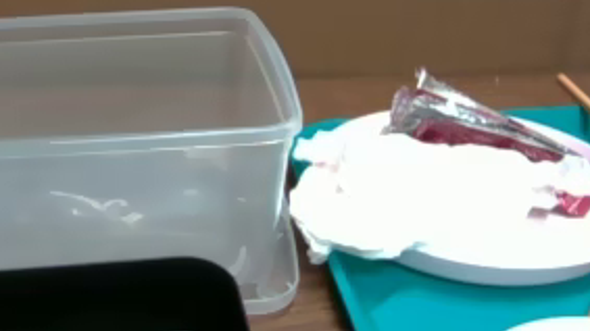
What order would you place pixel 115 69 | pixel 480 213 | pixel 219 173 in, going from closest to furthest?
pixel 219 173 → pixel 480 213 → pixel 115 69

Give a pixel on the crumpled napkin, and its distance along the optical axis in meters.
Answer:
(370, 194), 0.383 meters

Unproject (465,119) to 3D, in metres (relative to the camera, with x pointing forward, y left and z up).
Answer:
(0.421, -0.096, 0.026)

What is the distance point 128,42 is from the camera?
0.439 meters

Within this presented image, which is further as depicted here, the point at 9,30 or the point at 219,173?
the point at 9,30

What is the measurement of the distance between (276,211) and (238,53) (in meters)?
0.151

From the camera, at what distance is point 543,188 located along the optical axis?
0.403m

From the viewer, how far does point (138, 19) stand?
43.3 cm

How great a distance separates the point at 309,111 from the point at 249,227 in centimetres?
24.2

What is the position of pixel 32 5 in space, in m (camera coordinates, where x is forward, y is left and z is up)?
(0.563, 0.229, 0.142)

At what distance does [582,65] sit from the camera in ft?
2.194

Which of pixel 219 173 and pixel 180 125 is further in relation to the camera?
pixel 180 125

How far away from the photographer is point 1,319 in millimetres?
299

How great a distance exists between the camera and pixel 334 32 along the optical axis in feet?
2.017

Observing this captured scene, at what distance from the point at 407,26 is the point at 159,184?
373 mm

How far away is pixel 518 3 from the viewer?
628 mm

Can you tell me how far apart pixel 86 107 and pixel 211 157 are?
188 mm

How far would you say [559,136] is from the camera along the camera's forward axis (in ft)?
1.593

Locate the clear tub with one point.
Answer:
[5, 111]
